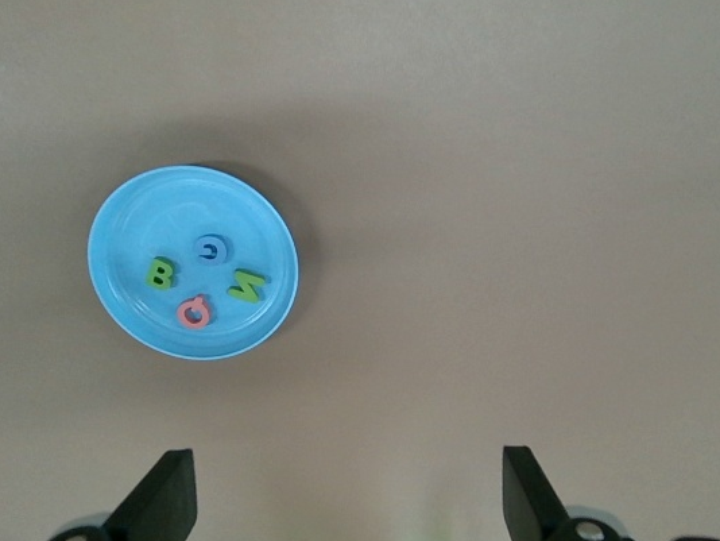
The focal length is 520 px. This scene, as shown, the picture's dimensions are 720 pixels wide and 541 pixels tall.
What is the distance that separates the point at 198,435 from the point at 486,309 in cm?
35.4

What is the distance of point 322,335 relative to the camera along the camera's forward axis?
1.838ft

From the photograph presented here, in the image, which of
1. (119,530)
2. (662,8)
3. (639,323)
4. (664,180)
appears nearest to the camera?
(119,530)

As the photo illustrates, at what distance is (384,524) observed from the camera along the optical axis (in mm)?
655

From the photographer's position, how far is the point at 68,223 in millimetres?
515

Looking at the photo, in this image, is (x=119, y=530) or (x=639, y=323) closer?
(x=119, y=530)

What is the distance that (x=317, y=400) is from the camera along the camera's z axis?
23.19 inches

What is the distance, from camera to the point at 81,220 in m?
0.514

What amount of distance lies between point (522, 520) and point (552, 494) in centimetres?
1.2

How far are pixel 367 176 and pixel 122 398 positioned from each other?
14.41 inches

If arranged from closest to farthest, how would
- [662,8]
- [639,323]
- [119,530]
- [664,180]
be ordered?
1. [119,530]
2. [662,8]
3. [664,180]
4. [639,323]

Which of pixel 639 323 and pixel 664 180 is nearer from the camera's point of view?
pixel 664 180

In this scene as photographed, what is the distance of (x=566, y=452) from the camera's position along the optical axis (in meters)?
0.619

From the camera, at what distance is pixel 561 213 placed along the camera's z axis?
0.515 metres

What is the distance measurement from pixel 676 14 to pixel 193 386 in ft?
1.975

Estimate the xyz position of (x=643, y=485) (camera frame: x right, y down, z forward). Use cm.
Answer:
(35.8, 27.1, 63.9)

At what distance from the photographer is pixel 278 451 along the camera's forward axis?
613 mm

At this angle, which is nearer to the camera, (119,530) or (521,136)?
(119,530)

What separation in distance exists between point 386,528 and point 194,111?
1.755 ft

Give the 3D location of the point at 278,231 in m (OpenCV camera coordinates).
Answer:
(-0.078, -0.038, 0.506)

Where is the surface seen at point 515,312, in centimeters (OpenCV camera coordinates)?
(16.7, 4.5, 55.3)

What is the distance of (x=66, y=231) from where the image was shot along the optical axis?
51.8 centimetres

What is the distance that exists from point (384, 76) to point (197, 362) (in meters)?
0.353
